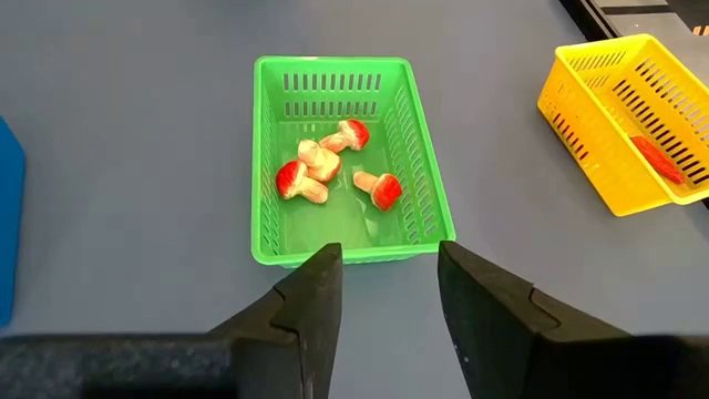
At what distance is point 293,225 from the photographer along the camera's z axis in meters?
0.256

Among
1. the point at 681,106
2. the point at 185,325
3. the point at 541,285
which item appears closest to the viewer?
the point at 185,325

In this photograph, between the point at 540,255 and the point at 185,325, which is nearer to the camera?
the point at 185,325

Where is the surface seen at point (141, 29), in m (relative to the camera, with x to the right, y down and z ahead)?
(-0.198, -0.158, 0.330)

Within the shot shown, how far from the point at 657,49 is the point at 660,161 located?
102 mm

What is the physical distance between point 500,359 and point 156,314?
8.54 inches

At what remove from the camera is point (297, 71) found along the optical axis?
26.4 cm

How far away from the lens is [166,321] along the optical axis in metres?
0.219

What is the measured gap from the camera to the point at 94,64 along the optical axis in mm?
304

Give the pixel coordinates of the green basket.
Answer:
(345, 155)

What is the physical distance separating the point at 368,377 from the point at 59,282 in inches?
7.94

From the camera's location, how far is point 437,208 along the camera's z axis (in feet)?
0.714

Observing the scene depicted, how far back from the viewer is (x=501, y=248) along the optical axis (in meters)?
0.270

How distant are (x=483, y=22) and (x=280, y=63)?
10.28 inches

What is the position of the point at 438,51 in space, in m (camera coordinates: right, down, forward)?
(0.086, -0.151, 0.365)

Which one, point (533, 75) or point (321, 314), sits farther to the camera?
point (533, 75)

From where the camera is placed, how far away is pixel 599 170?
29.3cm

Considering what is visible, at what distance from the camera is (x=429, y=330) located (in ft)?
0.773
